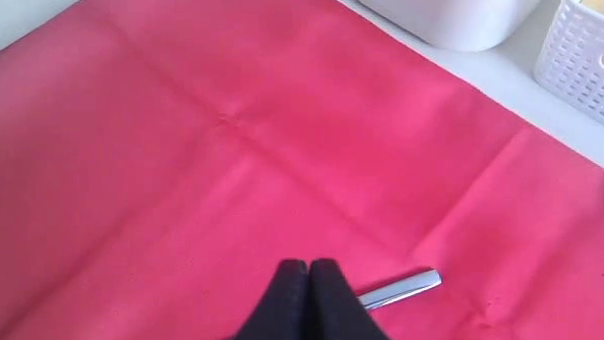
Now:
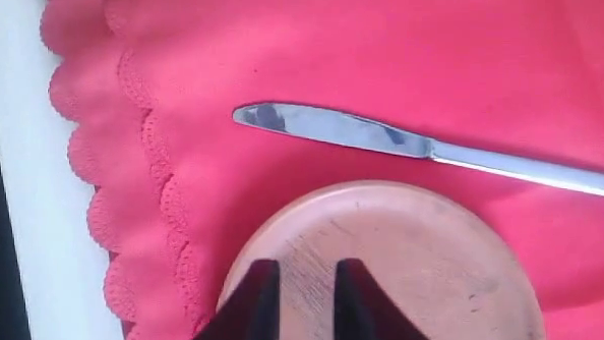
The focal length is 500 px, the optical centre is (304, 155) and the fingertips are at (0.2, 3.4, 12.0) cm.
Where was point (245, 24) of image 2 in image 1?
[96, 324]
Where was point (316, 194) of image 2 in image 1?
out of view
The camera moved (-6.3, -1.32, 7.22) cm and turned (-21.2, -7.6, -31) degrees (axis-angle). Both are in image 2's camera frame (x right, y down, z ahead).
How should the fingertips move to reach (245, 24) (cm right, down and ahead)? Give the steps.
Match in image 1: (96, 324)
Lens distortion: small
Corrected for the turn = (96, 324) rotated by (21.2, 7.6, 31) degrees = (165, 33)
Shift in x = 165 - 245 = -80 px
Pixels from centre = 165 - 304 = -139 px
Depth = (focal length · move right - pixels from centre · move ahead) / shift = (500 · (-6.3) - (-139) · 7.22) / (-80) = (-3150 - (-1003.58)) / (-80) = -2146.42 / (-80) = 26.8 cm
Right of the camera = (x - centre x) · depth / focal length = (245 - 304) · 26.8 / 500 = -3.2 cm
Down from the camera = (y - centre y) · depth / focal length = (24 - 155) · 26.8 / 500 = -7.0 cm
Offset = (right, down, depth) - fingertips = (-3.2, -7.0, 26.8) - (0.2, 3.4, 12.0) = (-3.4, -10.4, 14.8) cm
Would closing now pinch that exact spot? no
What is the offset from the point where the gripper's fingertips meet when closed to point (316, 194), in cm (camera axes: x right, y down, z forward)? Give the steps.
Match in image 1: out of view, so can't triangulate
Depth by eye ≈ 23.5 cm
Right of the camera = (x - centre x) · depth / focal length = (316 - 304) · 23.5 / 500 = 0.6 cm
Down from the camera = (y - centre y) · depth / focal length = (194 - 155) · 23.5 / 500 = 1.8 cm
Offset = (right, down, depth) - fingertips = (0.6, 1.8, 23.5) - (0.2, 3.4, 12.0) = (0.4, -1.6, 11.5) cm
Would closing now pinch that exact spot? no
